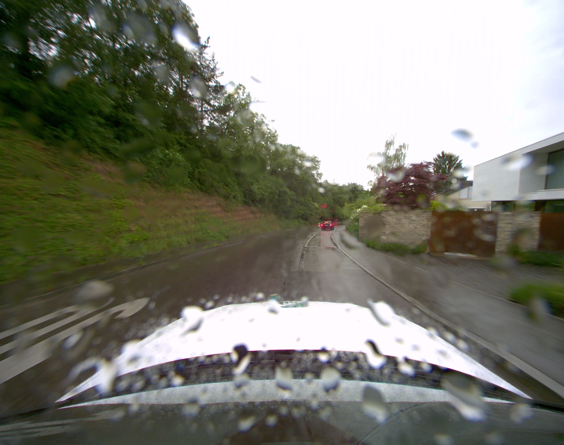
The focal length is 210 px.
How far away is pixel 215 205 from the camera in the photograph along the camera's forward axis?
19.0m

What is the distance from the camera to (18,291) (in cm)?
490

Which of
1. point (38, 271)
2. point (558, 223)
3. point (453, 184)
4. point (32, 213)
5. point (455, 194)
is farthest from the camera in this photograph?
point (453, 184)

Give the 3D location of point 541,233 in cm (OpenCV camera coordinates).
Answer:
(1057, 52, 872)

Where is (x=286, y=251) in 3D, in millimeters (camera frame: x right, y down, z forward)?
(8, 1538, 10681)

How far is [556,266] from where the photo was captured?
10.6ft

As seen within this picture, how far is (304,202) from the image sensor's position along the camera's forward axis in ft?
166

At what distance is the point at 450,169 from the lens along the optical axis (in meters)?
45.1

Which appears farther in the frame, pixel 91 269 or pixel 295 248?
pixel 295 248

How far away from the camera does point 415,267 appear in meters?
6.40

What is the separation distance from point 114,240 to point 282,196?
28534 mm

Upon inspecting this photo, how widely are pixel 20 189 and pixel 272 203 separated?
2835cm

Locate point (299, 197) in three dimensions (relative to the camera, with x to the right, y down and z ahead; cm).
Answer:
(317, -557, 5033)

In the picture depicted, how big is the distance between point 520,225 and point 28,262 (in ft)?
54.6

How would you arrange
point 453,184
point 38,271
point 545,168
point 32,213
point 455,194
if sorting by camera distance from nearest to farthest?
1. point 38,271
2. point 32,213
3. point 545,168
4. point 455,194
5. point 453,184

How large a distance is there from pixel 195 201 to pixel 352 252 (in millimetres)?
12039

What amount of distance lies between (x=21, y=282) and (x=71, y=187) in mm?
3940

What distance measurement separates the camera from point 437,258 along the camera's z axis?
8.44 m

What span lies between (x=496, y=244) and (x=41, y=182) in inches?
671

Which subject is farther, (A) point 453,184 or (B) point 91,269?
(A) point 453,184

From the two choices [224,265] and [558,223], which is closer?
[224,265]

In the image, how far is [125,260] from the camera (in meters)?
7.75

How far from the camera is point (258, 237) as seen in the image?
794 inches
